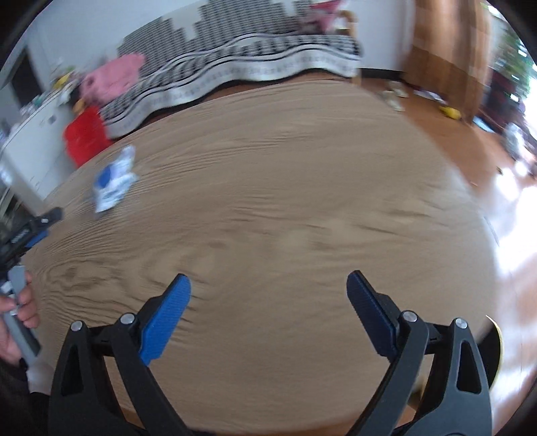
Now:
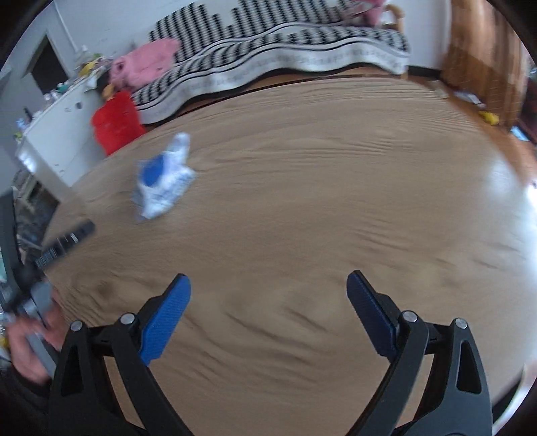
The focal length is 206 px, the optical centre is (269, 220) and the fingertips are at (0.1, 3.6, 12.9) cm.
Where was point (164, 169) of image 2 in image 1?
[111, 175]
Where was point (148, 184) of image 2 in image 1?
[101, 188]
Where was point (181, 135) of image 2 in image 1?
[128, 148]
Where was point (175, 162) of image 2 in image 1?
[121, 170]
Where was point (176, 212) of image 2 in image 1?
[121, 207]
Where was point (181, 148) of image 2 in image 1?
[126, 158]
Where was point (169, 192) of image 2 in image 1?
[117, 192]
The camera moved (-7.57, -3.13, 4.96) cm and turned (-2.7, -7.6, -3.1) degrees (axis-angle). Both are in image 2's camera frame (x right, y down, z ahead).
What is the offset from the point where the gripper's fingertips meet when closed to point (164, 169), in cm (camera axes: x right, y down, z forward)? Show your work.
Same point in image 1: (111, 175)
Lens distortion: too large to triangulate
Estimated depth: about 20.6 cm
Right of the camera: about -11.9 cm
Down from the camera: about -5.7 cm
From the fingertips = (right, down, depth) - fingertips = (-11.9, -5.7, 20.6) - (0.1, 3.6, 12.9) = (-12.0, -9.3, 7.7) cm
Between the fingers? no
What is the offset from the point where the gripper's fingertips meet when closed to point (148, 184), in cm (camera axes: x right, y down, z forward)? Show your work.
Same point in image 1: (101, 188)
Lens distortion: too large to triangulate
Estimated depth: about 20.3 cm
Right of the camera: about -13.8 cm
Down from the camera: about -4.0 cm
From the fingertips = (right, down, depth) - fingertips = (-13.8, -4.0, 20.3) - (0.1, 3.6, 12.9) = (-13.9, -7.6, 7.4) cm
Between the fingers? no
